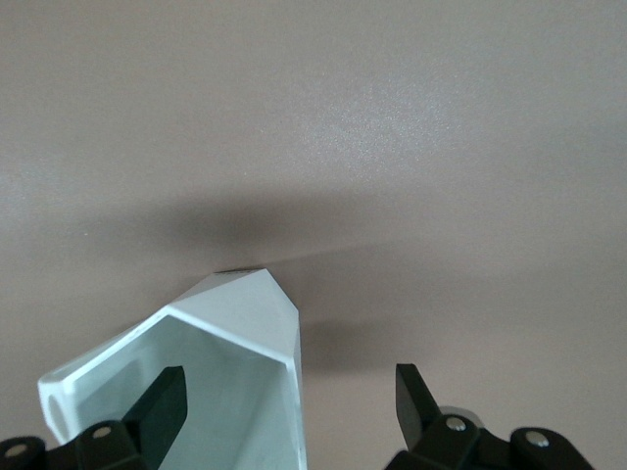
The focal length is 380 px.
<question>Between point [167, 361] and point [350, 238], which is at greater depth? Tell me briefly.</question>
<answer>Point [350, 238] is farther.</answer>
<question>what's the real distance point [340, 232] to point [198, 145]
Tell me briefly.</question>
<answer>Somewhere around 3.7 inches.</answer>
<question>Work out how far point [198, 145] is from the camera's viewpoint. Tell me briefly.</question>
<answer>Looks like 8.3 inches.</answer>
